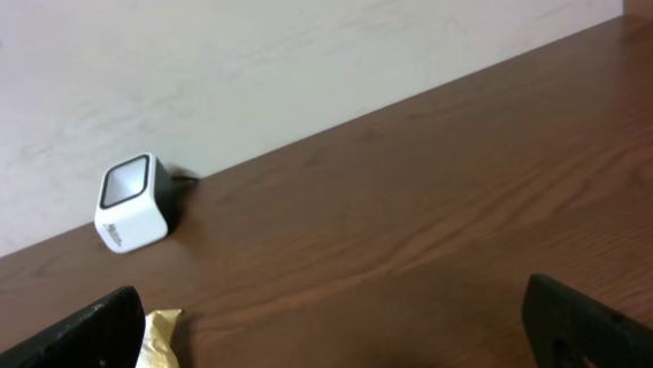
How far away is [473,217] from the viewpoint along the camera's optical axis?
0.339 m

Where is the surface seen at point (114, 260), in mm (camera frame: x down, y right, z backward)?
(102, -284, -498)

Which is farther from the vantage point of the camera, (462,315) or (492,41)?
(492,41)

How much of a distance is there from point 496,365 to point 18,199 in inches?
28.57

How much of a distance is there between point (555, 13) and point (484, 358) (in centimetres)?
55.3

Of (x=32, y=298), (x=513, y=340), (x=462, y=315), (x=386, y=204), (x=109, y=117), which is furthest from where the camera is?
(x=109, y=117)

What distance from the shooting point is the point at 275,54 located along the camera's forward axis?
542 mm

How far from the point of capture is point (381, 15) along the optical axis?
1.748ft

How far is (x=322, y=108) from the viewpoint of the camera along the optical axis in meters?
0.592

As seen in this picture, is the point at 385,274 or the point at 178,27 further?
the point at 178,27

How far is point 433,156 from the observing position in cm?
44.0

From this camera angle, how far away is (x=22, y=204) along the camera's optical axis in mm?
615

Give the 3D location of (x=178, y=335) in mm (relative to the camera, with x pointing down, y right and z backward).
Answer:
(140, -137, -346)

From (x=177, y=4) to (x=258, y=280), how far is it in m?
0.384

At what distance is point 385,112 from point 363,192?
8.10 inches

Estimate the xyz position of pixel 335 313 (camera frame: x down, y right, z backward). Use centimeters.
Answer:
(10.6, 0.7, -30.6)

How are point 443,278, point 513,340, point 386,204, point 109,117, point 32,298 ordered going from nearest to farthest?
1. point 513,340
2. point 443,278
3. point 386,204
4. point 32,298
5. point 109,117

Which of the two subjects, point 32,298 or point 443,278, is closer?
point 443,278

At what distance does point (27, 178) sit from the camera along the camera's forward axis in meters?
0.593

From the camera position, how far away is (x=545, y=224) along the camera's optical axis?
1.000 feet

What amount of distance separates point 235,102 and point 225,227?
206 mm

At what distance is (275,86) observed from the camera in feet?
1.857

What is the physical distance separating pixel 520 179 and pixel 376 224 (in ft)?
0.475
